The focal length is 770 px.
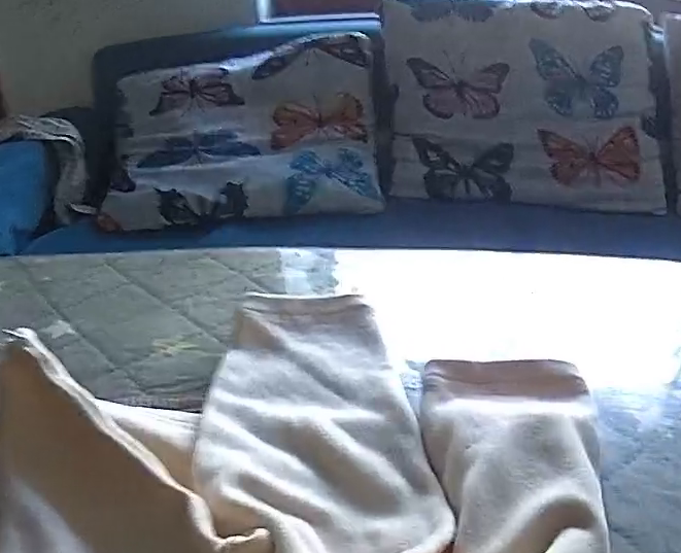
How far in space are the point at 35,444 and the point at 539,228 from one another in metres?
1.349

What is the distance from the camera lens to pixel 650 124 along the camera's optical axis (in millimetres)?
1584

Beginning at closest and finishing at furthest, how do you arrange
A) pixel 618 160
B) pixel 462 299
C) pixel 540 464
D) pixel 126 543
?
pixel 126 543
pixel 540 464
pixel 462 299
pixel 618 160

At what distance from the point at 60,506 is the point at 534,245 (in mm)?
1276

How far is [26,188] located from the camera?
5.012 feet

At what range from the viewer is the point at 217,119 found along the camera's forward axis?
1.695 meters

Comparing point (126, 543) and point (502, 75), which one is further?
point (502, 75)

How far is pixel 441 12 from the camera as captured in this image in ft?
5.359

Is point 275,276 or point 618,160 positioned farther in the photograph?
point 618,160

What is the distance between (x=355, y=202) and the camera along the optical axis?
156.9 cm

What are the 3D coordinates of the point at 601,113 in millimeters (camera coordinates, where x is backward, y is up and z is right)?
(-1584, 375, 564)

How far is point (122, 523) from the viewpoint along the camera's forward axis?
0.672 ft

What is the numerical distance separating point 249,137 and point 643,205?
2.826 ft

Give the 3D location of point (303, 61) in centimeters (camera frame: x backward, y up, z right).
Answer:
(-168.9, 49.1, -7.2)

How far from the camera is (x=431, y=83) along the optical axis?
1.651 m

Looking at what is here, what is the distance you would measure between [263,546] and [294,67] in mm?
1598

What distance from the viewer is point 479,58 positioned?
1.616 m

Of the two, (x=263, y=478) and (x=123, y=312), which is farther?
(x=123, y=312)

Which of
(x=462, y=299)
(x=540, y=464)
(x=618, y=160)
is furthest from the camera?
(x=618, y=160)

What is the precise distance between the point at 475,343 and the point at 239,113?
1397 mm

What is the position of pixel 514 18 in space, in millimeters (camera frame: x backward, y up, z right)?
(-1590, 579, 384)

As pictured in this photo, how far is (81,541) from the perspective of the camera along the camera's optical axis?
0.203 metres

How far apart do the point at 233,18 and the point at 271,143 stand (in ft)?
1.527
